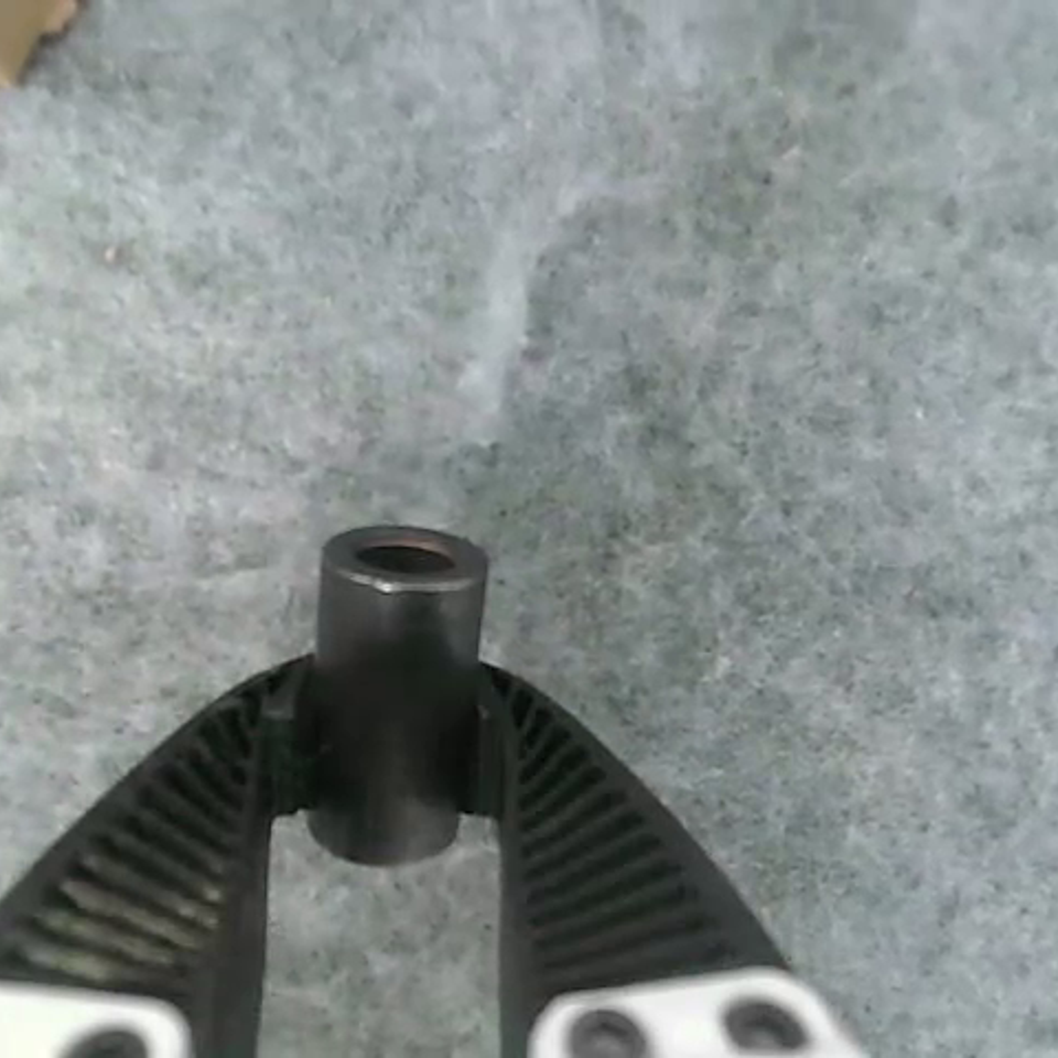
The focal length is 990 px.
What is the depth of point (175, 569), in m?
0.140
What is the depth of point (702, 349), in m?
0.143
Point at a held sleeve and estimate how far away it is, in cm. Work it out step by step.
Position in the image: (393, 629)
Endpoints: (388, 865), (394, 526)
Apparent size = sqrt((394 - 388)^2 + (865 - 526)^2) = 339 px
Real size ≈ 4.0 cm
Distance = focal length * real size / apparent size = 990 * 4.0 / 339 = 11.7 cm
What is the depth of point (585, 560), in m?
0.144
